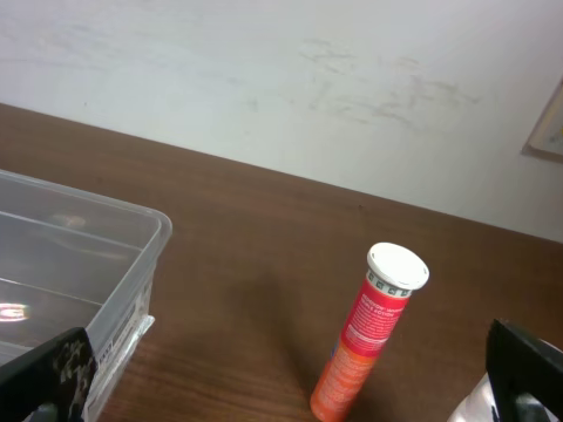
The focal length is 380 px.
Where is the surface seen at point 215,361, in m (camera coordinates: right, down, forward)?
(-0.051, 0.116, 0.291)

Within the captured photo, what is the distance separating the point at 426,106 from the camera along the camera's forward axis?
562 mm

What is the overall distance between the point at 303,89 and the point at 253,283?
0.320 meters

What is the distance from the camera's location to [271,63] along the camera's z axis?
1.819 ft

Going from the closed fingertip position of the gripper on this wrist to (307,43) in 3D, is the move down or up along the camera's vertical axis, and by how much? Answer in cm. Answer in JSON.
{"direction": "up", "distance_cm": 27.1}

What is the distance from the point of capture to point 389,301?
0.669 ft

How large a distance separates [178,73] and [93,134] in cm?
16.8

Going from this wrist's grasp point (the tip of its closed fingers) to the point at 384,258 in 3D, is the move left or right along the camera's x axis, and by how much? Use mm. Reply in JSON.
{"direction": "right", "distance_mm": 58}

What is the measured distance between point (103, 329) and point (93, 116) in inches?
20.95

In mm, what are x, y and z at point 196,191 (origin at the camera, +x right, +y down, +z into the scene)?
(-115, -26, 514)

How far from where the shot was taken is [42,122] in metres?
0.589

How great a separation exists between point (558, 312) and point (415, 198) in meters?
0.251

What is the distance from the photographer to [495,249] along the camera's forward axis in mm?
570

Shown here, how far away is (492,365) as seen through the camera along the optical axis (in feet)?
0.279

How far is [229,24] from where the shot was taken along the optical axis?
1.751 feet

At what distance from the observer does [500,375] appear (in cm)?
8.2

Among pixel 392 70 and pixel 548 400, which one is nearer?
pixel 548 400

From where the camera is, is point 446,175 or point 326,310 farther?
point 446,175

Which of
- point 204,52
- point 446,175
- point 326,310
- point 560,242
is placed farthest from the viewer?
point 560,242

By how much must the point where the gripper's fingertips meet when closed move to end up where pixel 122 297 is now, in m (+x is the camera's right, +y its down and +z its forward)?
(-0.083, 0.012, 0.107)

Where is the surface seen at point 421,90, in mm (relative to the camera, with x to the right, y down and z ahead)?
(203, -174, 553)

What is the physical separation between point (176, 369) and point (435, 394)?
0.689 ft

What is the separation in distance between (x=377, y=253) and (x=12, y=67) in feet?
2.162

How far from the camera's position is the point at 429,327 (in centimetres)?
38.3

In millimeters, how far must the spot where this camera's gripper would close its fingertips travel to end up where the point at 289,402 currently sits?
209

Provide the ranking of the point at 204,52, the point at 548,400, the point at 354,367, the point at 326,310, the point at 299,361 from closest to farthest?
the point at 548,400
the point at 354,367
the point at 299,361
the point at 326,310
the point at 204,52

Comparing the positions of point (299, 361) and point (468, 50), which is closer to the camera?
point (299, 361)
